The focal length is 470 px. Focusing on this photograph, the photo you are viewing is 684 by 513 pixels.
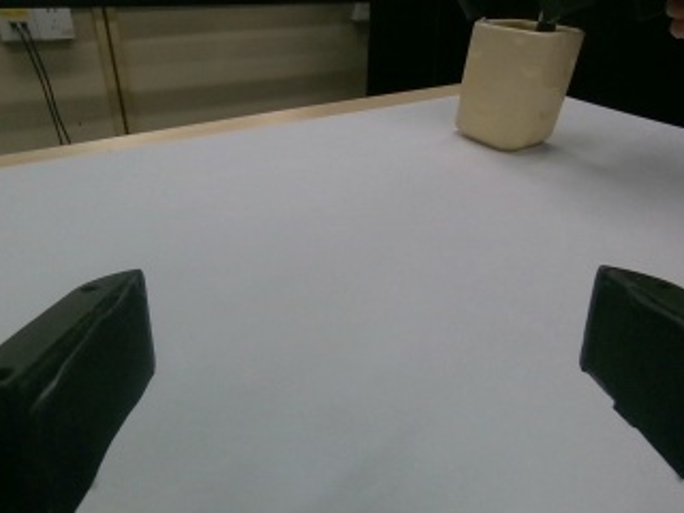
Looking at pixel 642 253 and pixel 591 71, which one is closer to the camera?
pixel 642 253

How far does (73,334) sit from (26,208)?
1.021 ft

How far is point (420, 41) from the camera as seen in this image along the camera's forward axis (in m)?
1.422

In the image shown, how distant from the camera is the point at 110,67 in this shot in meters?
1.318

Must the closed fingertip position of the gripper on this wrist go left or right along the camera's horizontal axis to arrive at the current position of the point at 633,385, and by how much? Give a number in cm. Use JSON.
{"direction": "right", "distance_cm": 4.7}

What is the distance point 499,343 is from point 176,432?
15.7 cm

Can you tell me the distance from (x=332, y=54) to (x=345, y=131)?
1.439 m

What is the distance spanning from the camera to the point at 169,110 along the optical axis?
149.7 centimetres

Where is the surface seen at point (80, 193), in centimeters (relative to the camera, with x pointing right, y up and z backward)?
(-19.6, 4.7, -33.6)

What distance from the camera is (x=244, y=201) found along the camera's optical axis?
0.341 metres

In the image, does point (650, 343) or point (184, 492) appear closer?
point (650, 343)

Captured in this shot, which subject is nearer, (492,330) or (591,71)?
(492,330)

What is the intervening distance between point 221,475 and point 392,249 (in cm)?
17.7

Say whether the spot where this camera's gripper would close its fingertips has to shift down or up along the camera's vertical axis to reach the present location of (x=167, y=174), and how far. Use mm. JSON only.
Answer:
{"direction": "up", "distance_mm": 75}

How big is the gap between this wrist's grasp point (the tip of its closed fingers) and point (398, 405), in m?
0.105

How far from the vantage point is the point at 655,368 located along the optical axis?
7.8 cm

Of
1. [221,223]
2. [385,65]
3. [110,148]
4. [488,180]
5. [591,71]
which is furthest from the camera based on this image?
[385,65]

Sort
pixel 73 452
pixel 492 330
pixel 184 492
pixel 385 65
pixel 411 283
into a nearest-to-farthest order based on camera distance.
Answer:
pixel 73 452
pixel 184 492
pixel 492 330
pixel 411 283
pixel 385 65

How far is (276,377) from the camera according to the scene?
0.208 meters

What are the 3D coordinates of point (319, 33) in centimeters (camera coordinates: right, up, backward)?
(-8.5, 82.0, -169.5)

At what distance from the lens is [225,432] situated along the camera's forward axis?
0.598 ft

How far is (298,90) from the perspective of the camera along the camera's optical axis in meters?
1.756

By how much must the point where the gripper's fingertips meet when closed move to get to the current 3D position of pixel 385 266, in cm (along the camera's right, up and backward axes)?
(2.2, 0.2, -17.3)

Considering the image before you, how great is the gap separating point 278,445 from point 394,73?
144.5cm

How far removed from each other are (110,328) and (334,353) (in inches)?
6.20

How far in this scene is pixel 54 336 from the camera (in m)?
0.063

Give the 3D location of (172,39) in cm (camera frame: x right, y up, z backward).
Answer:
(-52.2, 66.6, -139.3)
